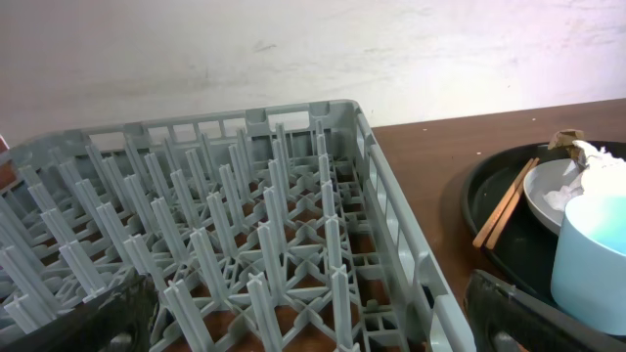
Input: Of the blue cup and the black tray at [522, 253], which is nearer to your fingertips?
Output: blue cup
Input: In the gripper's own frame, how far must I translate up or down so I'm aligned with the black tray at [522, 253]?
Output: down: 133 mm
